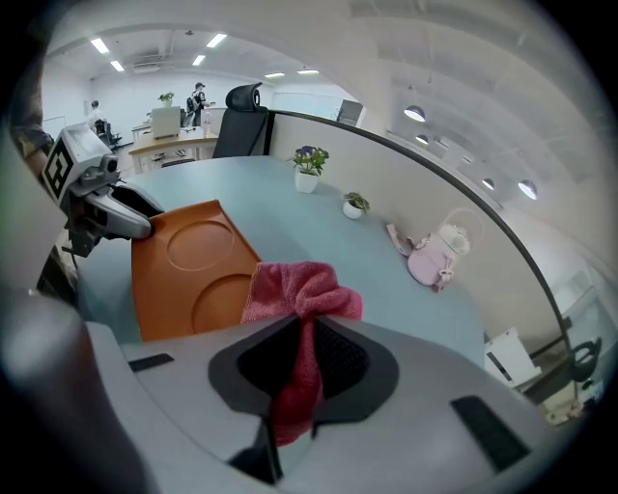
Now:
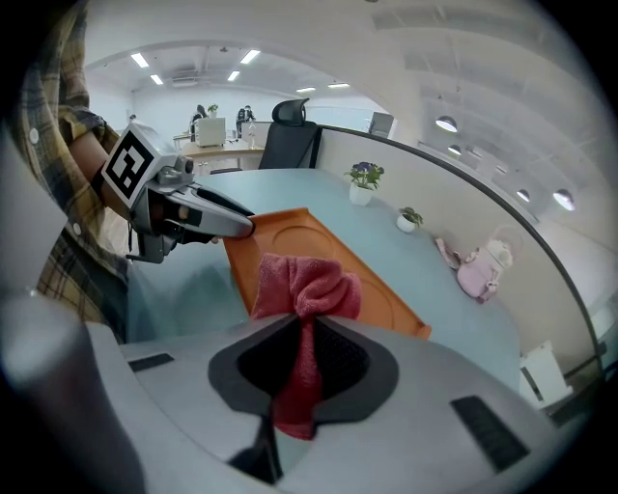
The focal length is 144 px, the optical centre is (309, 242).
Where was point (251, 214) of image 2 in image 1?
[160, 212]
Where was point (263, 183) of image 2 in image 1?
[204, 175]
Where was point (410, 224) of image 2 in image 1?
[356, 210]
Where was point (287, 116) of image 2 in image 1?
[239, 101]
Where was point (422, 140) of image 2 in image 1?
[390, 129]
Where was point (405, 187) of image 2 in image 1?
[356, 172]
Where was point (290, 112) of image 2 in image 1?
[242, 97]
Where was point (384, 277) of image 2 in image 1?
hidden
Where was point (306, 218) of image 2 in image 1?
[216, 211]
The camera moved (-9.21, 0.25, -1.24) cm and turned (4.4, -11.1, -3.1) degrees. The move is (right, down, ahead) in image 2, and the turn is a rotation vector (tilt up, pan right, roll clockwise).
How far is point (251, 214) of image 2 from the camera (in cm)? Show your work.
In image 1: (160, 212)
Lens distortion: too large to triangulate
Estimated depth: about 20.2 cm
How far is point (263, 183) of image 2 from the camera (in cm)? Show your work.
In image 1: (204, 175)
Lens distortion: too large to triangulate
Estimated depth: about 49.4 cm
